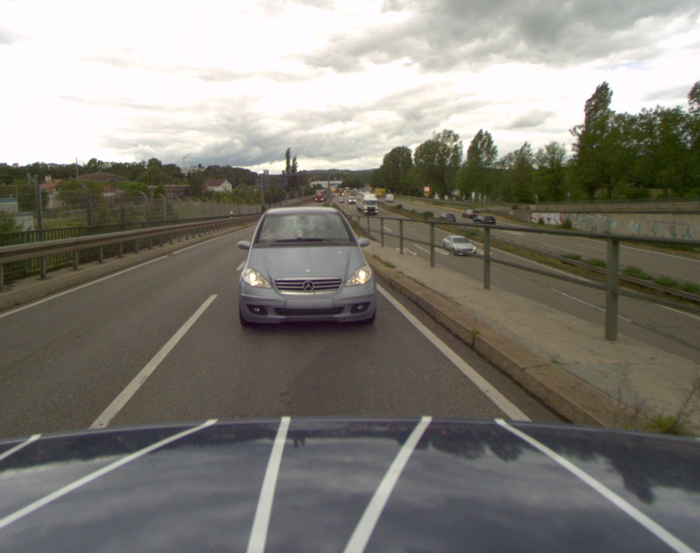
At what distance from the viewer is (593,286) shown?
2813 centimetres

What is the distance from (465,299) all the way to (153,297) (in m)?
5.61

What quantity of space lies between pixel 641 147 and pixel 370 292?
191ft

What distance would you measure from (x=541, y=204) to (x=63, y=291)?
79177 mm

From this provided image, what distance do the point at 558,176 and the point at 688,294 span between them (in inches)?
2630

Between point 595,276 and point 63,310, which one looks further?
point 595,276

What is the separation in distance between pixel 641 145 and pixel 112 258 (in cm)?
5735

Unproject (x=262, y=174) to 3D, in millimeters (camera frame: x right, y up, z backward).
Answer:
(-15108, 16916, -66414)

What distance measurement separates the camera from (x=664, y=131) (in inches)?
1986

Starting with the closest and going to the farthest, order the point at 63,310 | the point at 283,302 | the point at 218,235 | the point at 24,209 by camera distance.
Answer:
1. the point at 283,302
2. the point at 63,310
3. the point at 24,209
4. the point at 218,235

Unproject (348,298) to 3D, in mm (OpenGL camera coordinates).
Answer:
(-85, -250, -5327)

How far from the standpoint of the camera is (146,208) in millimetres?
16265

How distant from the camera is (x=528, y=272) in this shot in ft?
105

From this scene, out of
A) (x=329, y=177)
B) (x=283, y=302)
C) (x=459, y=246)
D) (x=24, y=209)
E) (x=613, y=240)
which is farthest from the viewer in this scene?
(x=329, y=177)

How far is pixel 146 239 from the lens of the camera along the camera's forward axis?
13.7 meters

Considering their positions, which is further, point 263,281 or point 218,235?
point 218,235

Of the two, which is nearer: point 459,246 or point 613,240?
point 459,246

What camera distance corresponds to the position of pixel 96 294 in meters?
8.00

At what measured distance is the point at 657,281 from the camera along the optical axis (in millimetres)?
25696

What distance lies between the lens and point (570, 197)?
263ft

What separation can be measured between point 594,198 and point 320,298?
3215 inches

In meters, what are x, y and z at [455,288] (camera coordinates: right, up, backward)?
(1.74, -0.16, -7.81)

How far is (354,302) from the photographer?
511cm
